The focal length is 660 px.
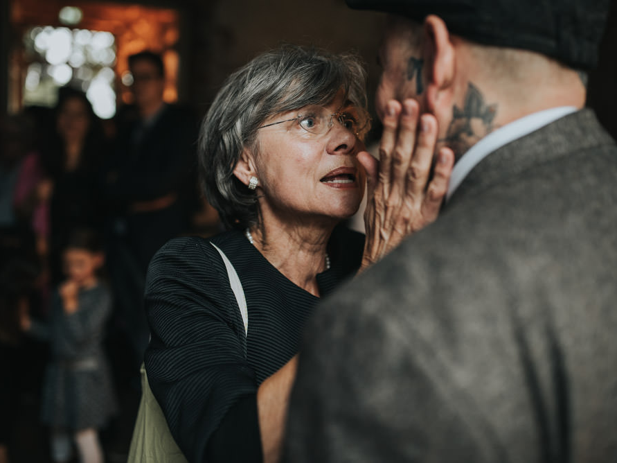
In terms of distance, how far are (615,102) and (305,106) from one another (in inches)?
207

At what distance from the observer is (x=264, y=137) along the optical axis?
61.5 inches

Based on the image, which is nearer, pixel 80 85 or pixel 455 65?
pixel 455 65

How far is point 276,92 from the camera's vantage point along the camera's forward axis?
151 cm

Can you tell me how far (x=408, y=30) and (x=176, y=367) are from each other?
70 centimetres

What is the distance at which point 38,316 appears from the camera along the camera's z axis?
392cm

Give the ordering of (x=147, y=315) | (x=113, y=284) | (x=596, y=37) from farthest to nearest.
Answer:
(x=113, y=284) > (x=147, y=315) > (x=596, y=37)

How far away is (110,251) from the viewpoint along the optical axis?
352cm

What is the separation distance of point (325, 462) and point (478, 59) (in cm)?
51

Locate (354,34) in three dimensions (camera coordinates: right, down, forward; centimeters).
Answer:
(43, -184, 614)

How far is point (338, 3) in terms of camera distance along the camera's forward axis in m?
6.16

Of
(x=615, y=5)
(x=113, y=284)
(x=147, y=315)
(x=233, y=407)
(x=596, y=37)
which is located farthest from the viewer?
(x=615, y=5)

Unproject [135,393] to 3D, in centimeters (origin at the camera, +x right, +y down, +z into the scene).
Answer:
(-111, 104, 422)

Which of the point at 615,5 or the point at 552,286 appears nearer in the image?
the point at 552,286

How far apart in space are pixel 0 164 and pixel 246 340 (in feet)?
11.9

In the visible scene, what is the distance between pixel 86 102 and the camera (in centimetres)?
380

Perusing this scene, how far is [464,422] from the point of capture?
0.64m

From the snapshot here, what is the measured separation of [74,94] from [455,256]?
350cm

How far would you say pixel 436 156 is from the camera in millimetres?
941

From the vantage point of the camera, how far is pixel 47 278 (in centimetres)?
382

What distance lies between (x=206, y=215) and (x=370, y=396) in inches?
132

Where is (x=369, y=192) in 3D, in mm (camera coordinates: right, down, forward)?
(108, -70, 1167)
